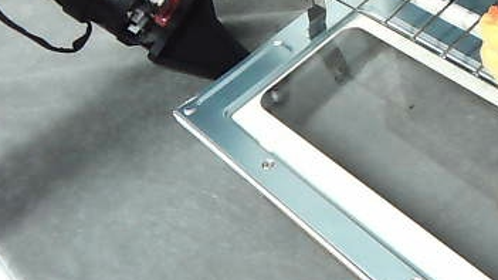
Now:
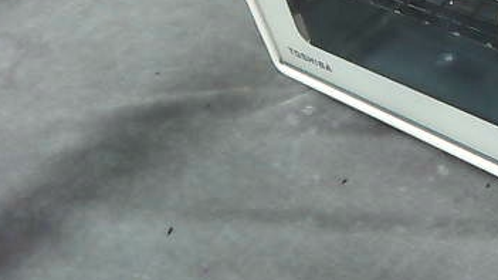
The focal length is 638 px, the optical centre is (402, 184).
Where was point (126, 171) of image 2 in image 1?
[196, 90]
